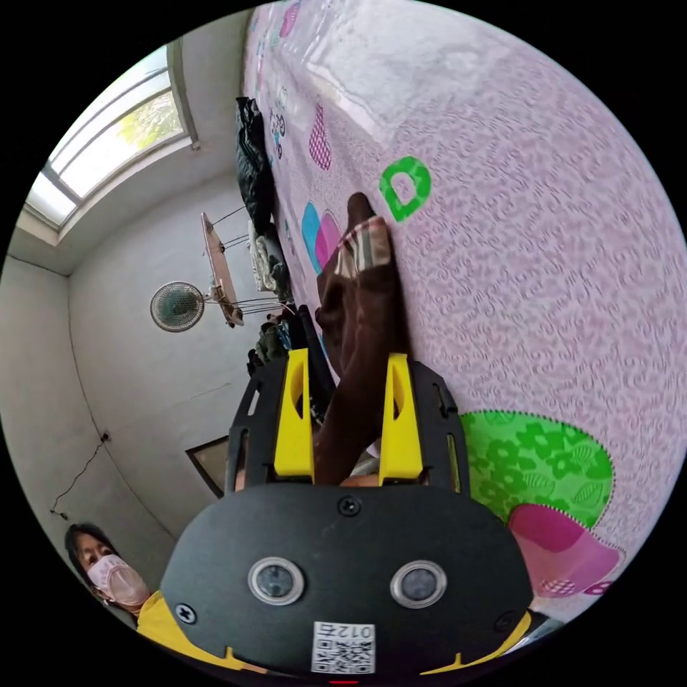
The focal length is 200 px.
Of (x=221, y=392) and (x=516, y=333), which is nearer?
(x=516, y=333)

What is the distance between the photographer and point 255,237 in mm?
883

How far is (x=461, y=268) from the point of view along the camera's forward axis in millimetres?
104

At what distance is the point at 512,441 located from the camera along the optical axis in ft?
0.342

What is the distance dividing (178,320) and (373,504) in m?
1.107

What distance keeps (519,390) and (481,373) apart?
28 millimetres

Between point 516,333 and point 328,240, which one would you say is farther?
point 328,240

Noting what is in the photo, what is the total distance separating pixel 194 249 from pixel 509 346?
267.1cm

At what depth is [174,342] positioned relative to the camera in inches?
61.26

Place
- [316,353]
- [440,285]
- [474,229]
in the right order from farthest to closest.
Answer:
[316,353] > [440,285] > [474,229]

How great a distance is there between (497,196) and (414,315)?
4.13 inches

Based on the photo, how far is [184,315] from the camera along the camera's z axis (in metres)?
0.784

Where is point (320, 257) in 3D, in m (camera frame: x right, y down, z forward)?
(-0.049, -0.185, 0.370)

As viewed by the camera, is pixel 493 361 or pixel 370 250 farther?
pixel 370 250

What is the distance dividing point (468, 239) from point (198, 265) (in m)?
2.509

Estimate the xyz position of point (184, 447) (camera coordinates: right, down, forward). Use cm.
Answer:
(-167.6, 100.3, 155.2)

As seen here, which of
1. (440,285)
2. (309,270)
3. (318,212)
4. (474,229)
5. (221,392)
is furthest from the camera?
(221,392)

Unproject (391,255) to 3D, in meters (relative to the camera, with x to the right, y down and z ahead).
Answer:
(0.038, -0.079, 0.153)

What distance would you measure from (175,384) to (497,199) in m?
2.340

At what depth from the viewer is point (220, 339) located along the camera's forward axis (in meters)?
1.707

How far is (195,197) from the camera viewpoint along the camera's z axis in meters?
1.580

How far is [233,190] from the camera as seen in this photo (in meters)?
1.765

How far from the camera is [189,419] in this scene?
1.591m
